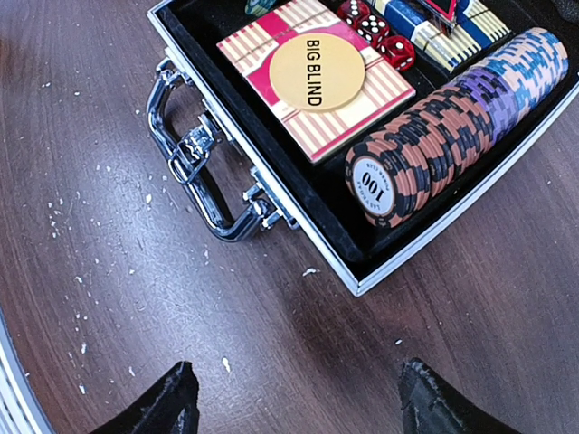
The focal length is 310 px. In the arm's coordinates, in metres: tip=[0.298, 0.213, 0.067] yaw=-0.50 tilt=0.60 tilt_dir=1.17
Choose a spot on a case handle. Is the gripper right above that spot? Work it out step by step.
Case handle: at (187, 154)
Going straight down, the gripper lands at: (306, 341)
Offset right in the image ≈ -0.058 m
Offset up in the image ≈ 0.095 m
Image right, in the arm's axes = (cos(yaw), sin(yaw)) = (cos(-0.50), sin(-0.50)) = (0.878, -0.479)
Image up, in the arm's axes = (-sin(yaw), cos(yaw)) = (0.479, 0.878)
Move = offset right · image right + offset up · image up = -0.058 · (0.878, -0.479) + 0.095 · (0.479, 0.878) = (-0.005, 0.111) m
New position = tip + move = (0.298, 0.213) + (-0.005, 0.111) = (0.293, 0.324) m
Distance to move = √((-0.005)² + 0.111²) = 0.111 m
Lined up (within 0.02 m)? 0.111 ≥ 0.02, so no
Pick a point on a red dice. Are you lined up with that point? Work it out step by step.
Red dice: at (394, 49)
Going straight down, the gripper lands at: (306, 341)
Offset right in the image ≈ 0.055 m
Offset up in the image ≈ 0.156 m
Image right, in the arm's axes = (cos(yaw), sin(yaw)) = (cos(-0.50), sin(-0.50)) = (0.878, -0.479)
Image up, in the arm's axes = (-sin(yaw), cos(yaw)) = (0.479, 0.878)
Move = offset right · image right + offset up · image up = 0.055 · (0.878, -0.479) + 0.156 · (0.479, 0.878) = (0.123, 0.111) m
New position = tip + move = (0.298, 0.213) + (0.123, 0.111) = (0.421, 0.324) m
Distance to move = √(0.123² + 0.111²) = 0.166 m
Lined up (within 0.02 m)? 0.166 ≥ 0.02, so no
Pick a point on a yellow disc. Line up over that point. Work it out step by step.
Yellow disc: at (317, 70)
Going straight down, the gripper lands at: (306, 341)
Offset right in the image ≈ 0.010 m
Offset up in the image ≈ 0.131 m
Image right, in the arm's axes = (cos(yaw), sin(yaw)) = (cos(-0.50), sin(-0.50)) = (0.878, -0.479)
Image up, in the arm's axes = (-sin(yaw), cos(yaw)) = (0.479, 0.878)
Move = offset right · image right + offset up · image up = 0.010 · (0.878, -0.479) + 0.131 · (0.479, 0.878) = (0.072, 0.110) m
New position = tip + move = (0.298, 0.213) + (0.072, 0.110) = (0.370, 0.323) m
Distance to move = √(0.072² + 0.110²) = 0.131 m
Lined up before moving (within 0.02 m)? 0.131 ≥ 0.02, so no
